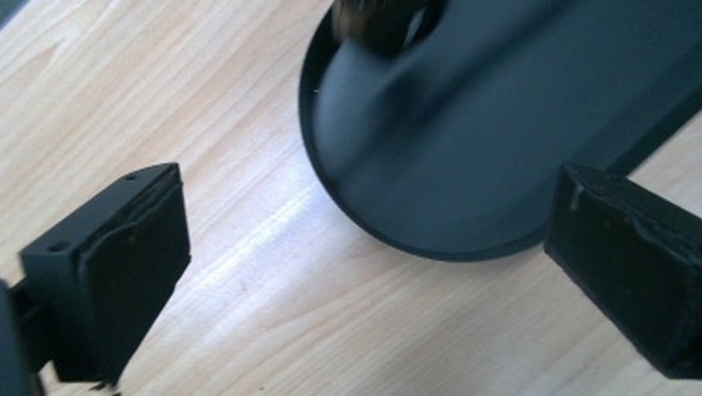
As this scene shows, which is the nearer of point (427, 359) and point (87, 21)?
point (427, 359)

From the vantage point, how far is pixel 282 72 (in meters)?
0.232

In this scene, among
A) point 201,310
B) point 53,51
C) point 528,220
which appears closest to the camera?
point 528,220

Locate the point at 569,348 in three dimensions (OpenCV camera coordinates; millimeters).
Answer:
(108, 74, 205)

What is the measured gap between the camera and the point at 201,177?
0.236m

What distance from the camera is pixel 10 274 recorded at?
250mm

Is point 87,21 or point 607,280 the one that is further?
point 87,21

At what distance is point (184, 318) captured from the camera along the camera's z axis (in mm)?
233

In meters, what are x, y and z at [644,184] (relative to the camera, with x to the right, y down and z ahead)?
(0.145, -0.007, 0.203)

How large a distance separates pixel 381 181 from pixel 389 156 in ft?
0.045

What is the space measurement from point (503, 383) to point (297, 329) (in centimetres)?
11.0

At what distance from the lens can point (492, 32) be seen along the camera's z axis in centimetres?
21.6

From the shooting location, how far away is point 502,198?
0.694ft

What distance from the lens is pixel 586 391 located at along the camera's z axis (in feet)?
0.665

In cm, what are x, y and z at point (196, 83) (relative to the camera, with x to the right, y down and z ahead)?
(-9.3, -6.8, 23.9)

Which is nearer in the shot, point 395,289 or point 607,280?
point 607,280

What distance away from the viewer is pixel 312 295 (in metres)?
0.223

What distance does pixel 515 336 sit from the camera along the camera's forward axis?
0.208 metres

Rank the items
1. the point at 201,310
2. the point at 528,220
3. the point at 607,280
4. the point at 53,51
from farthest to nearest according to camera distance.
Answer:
1. the point at 53,51
2. the point at 201,310
3. the point at 528,220
4. the point at 607,280

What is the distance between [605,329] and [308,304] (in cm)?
14.9

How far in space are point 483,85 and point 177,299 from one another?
0.683ft

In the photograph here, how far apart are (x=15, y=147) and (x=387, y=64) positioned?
242 mm

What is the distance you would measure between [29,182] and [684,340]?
1.047ft
